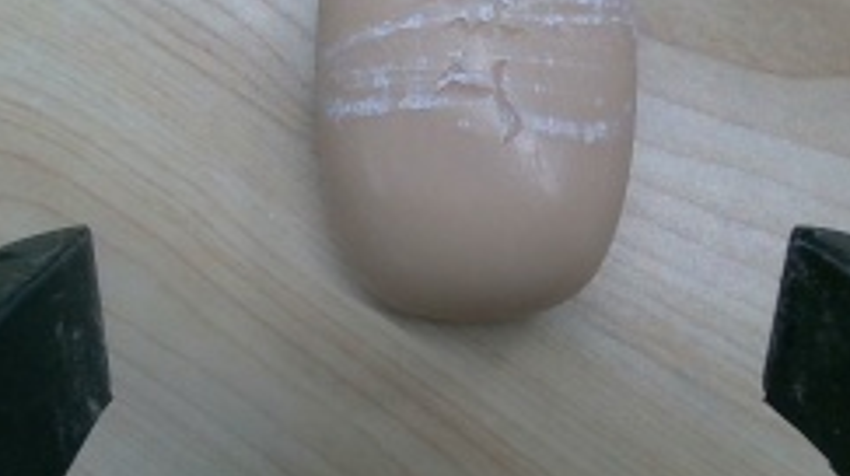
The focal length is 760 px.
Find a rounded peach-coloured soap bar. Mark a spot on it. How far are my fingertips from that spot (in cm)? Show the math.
Where the fingertips would meet: at (454, 281), depth ≈ 11.2 cm
Rounded peach-coloured soap bar: at (473, 1), depth ≈ 12.8 cm
Ahead = object depth − fingertip depth = 12.8 − 11.2 = 1.6 cm
Right of the fingertips ≈ 0.5 cm
Down from the fingertips ≈ -4.6 cm
Straight-line distance = √(ahead² + right² + down²) = √(1.6² + 0.5² + (-4.6)²) = 4.9 cm
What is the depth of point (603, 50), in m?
0.130
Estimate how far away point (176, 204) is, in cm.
15.4
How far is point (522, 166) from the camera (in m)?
0.128
